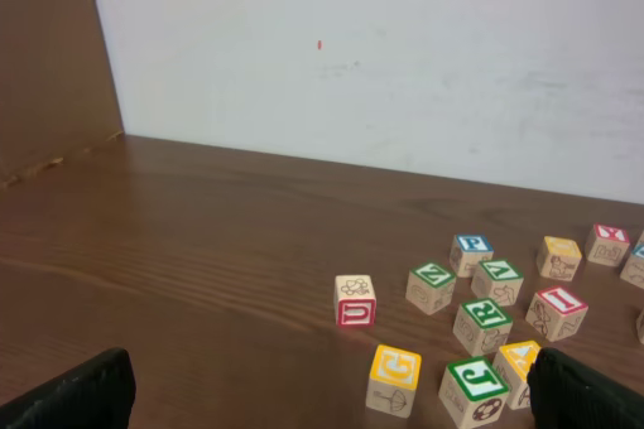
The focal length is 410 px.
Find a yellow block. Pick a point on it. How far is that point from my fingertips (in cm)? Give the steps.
Where the fingertips would meet: at (324, 372), depth ≈ 9.5 cm
Yellow block: at (397, 364), depth ≈ 26.7 cm
Forward = object depth - fingertip depth = 26.7 - 9.5 = 17.2 cm
Right of the fingertips ≈ 4.5 cm
Down from the fingertips ≈ 5.5 cm
Total distance = sqrt(forward^2 + right^2 + down^2) = sqrt(17.2^2 + 4.5^2 + 5.5^2) = 18.6 cm
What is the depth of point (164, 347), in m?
0.309
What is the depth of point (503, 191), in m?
0.568
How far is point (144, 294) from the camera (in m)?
0.359
